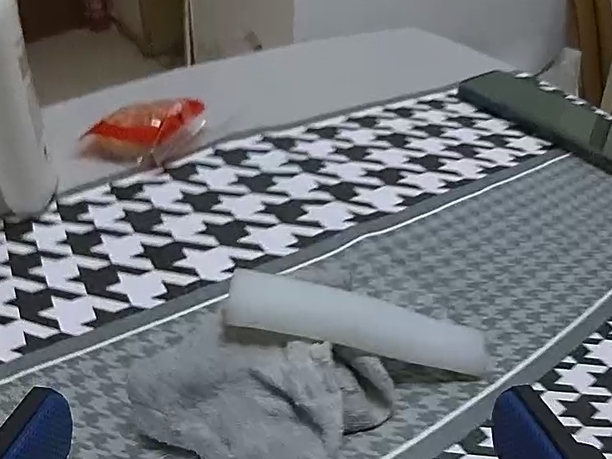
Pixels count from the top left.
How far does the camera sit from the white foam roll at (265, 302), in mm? 182 mm
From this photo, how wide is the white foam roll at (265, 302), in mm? 20 mm
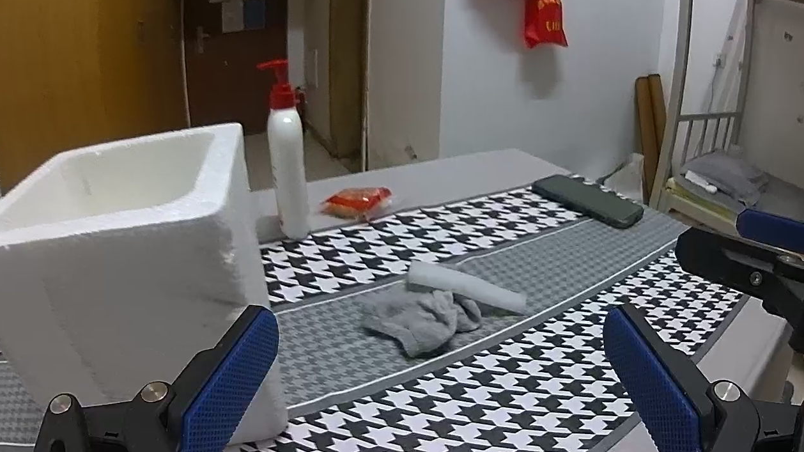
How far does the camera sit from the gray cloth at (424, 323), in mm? 298 mm
